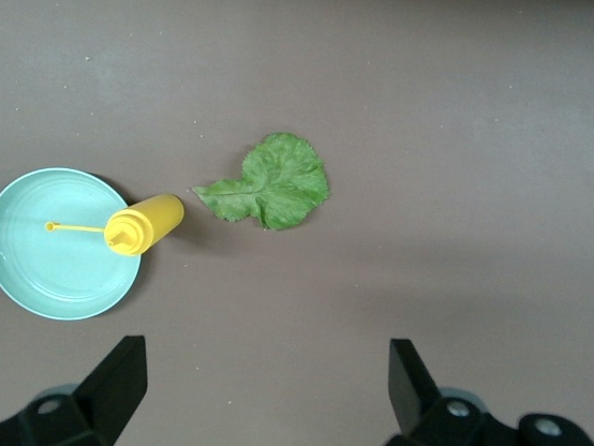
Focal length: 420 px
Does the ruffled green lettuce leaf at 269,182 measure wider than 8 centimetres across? Yes.
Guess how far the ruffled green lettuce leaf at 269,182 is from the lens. Approx. 0.54 metres.
